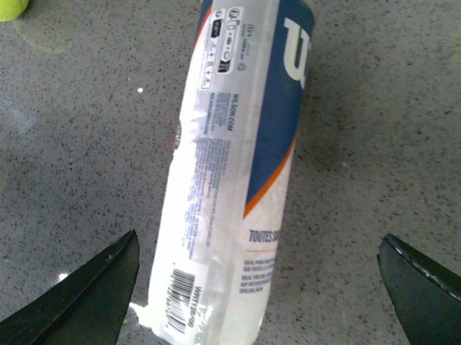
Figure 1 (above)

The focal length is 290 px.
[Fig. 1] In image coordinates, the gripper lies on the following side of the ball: right.
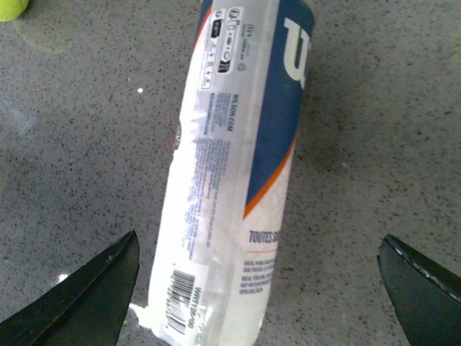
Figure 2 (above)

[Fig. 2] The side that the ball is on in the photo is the left.
